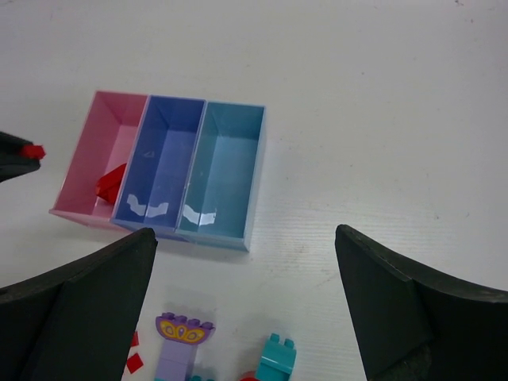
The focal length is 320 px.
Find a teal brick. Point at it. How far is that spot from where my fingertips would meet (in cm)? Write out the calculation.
Where the fingertips would meet: pixel (244, 233), depth: about 14.9 cm
Teal brick: pixel (277, 361), depth: about 29.3 cm
Forward = object depth - fingertip depth = 29.3 - 14.9 = 14.4 cm
Right of the fingertips: about 2.6 cm
Down from the fingertips: about 14.0 cm
Distance = sqrt(forward^2 + right^2 + down^2) = sqrt(14.4^2 + 2.6^2 + 14.0^2) = 20.3 cm
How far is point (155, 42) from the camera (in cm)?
51.2
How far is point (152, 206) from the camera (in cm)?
41.5
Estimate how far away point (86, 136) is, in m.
0.39
